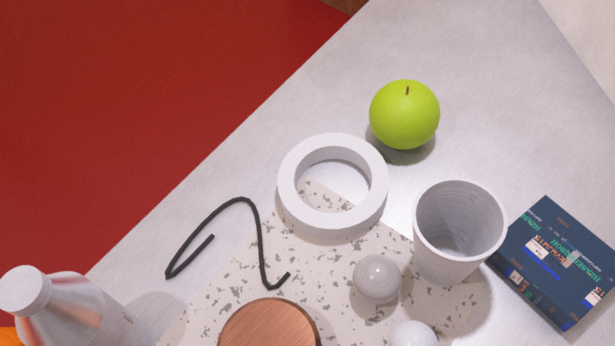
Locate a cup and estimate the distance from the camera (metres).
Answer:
[456, 228], 0.461 metres

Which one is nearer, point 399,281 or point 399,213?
point 399,281

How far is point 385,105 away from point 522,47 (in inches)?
8.68

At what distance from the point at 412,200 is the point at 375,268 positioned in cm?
10.6

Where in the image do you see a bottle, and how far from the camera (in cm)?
(66, 311), 34.0 cm

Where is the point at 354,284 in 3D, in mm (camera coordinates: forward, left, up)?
(435, -40, -95)

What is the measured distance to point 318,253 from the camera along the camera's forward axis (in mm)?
482

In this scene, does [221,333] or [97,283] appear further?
[97,283]

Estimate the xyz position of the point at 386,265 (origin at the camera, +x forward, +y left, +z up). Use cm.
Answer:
(42.8, -6.6, -7.7)

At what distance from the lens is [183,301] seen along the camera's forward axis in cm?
46.8

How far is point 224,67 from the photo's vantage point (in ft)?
4.79

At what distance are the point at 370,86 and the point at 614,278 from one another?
1.004 feet

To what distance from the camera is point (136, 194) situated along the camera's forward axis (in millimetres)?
1261

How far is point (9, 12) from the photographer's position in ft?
5.45

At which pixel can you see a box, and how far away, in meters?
[556,262], 0.433 meters

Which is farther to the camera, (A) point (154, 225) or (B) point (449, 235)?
(A) point (154, 225)

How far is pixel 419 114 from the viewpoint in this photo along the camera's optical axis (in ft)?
1.59

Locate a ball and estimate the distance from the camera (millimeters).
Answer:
(377, 279), 421 millimeters

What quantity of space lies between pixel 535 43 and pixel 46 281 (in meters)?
0.56

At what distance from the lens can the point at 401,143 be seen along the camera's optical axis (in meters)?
0.50

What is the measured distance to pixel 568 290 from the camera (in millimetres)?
420
